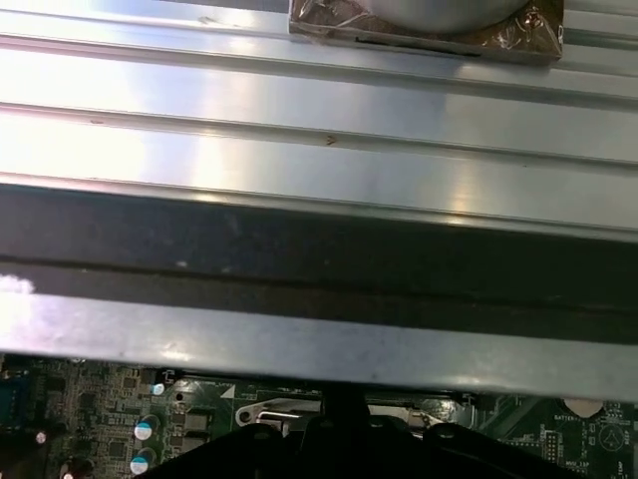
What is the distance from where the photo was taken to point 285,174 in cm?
22.7

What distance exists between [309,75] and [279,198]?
0.075 m

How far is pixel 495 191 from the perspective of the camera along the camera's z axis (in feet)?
0.755

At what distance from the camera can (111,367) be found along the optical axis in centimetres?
18.6

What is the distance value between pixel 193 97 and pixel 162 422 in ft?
0.570

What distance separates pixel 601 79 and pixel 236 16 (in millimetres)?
222

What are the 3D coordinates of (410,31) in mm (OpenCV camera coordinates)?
(54, -122, 225)

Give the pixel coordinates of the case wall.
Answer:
(300, 259)

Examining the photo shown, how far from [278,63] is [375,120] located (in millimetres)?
66

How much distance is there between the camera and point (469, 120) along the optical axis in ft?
0.763

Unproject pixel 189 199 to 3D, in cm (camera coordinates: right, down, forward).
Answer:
(-7.1, -2.5, 22.2)

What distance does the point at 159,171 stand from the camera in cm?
22.3

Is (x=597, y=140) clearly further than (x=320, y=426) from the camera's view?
Yes

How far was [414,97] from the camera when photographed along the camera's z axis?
233mm

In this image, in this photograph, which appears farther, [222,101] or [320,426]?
[222,101]

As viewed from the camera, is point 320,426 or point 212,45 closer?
point 320,426

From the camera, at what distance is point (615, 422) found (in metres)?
0.192

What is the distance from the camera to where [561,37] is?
0.227 m
